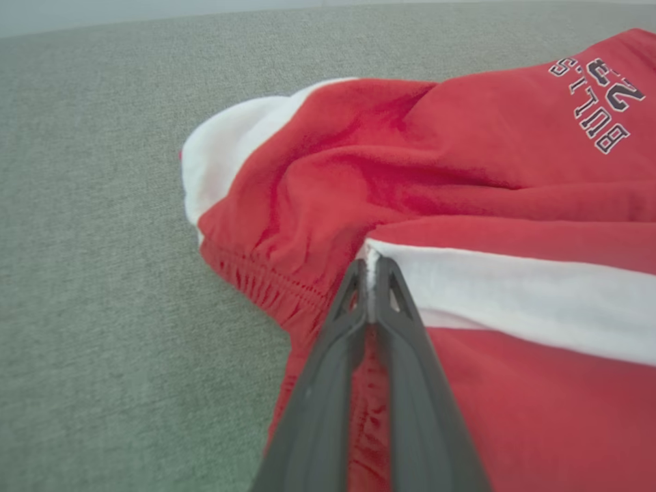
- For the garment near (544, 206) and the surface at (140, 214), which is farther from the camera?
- the surface at (140, 214)
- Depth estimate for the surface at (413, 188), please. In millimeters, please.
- 132 mm
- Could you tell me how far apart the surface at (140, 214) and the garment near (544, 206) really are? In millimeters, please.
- 172 mm
